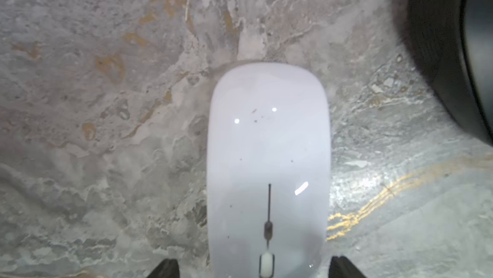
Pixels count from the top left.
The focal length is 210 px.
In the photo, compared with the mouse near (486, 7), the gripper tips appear lower.
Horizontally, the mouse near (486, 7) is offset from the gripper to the right.
